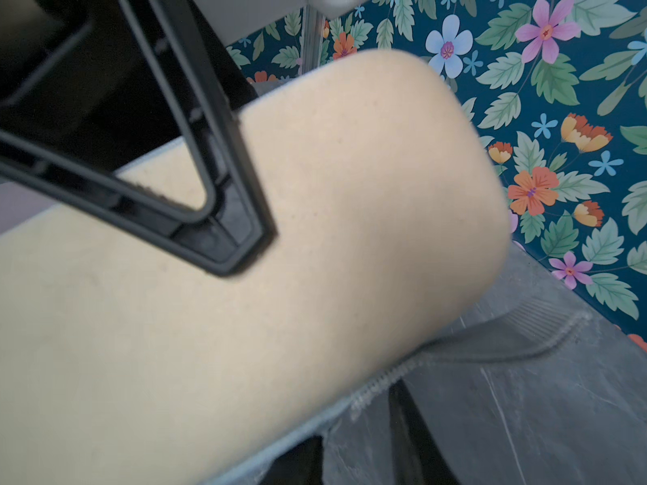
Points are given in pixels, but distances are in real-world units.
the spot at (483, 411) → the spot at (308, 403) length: 306mm.
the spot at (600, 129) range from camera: 307mm.
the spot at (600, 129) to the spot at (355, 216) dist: 441mm.
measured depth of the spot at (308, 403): 62mm.
